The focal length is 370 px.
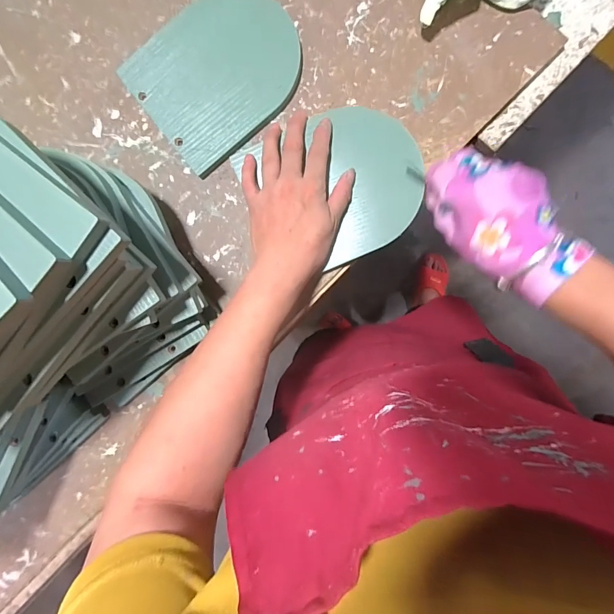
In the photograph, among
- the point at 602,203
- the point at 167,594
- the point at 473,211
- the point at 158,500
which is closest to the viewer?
the point at 167,594

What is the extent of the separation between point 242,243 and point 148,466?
0.719 ft

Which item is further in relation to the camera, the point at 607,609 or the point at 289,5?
the point at 289,5

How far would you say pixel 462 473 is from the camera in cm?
15.1

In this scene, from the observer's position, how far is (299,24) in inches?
14.13

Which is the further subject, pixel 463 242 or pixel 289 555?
pixel 463 242

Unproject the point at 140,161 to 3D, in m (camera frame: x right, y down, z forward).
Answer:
(-0.183, -0.160, 0.389)

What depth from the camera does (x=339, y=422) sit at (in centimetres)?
22.4

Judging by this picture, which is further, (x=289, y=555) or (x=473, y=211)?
(x=473, y=211)

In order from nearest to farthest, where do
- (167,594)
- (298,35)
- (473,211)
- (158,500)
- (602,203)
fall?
1. (167,594)
2. (158,500)
3. (473,211)
4. (298,35)
5. (602,203)

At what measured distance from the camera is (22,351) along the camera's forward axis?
23.2 centimetres

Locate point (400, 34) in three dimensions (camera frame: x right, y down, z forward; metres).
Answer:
(0.093, -0.273, 0.351)

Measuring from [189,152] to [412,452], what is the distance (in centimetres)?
34.6

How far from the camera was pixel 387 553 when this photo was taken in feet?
0.561

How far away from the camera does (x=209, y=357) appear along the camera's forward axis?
0.299 metres

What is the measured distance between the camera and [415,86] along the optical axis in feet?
1.159

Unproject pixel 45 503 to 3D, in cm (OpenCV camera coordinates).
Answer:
(-30.1, 22.4, 43.5)

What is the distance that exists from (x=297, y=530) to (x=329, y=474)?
0.029 m

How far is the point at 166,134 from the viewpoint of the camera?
14.70 inches

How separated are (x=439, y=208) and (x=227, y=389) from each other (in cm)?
23.5

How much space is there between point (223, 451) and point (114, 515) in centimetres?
7.7

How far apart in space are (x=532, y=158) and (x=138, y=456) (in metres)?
1.338

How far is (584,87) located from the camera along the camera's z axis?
1.065 metres
